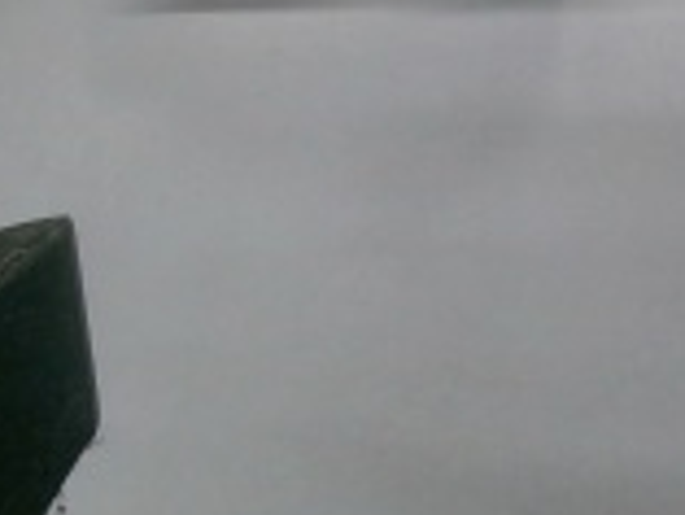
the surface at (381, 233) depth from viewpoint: 6 in
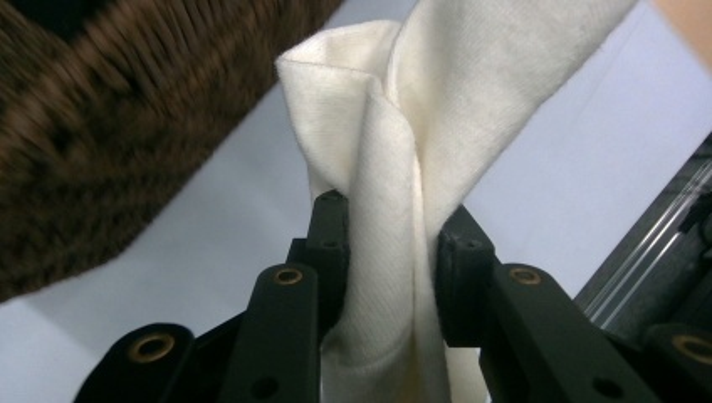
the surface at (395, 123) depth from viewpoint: 3 in
